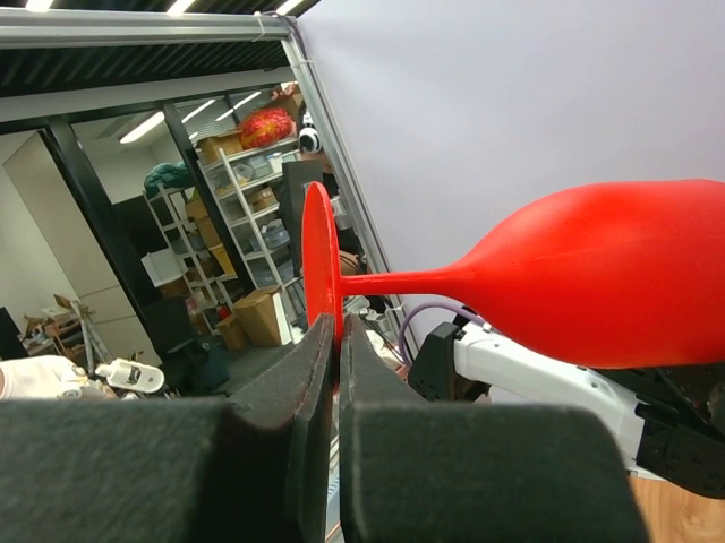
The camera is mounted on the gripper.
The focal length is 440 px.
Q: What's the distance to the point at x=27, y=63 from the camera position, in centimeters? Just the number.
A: 307.6
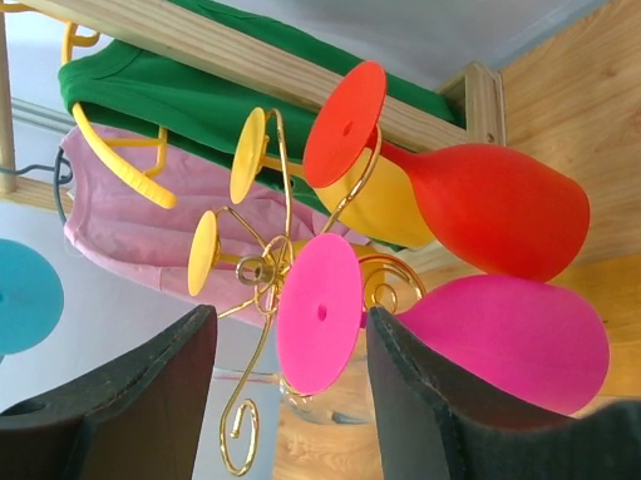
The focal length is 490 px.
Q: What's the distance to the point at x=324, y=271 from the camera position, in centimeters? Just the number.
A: 23.1
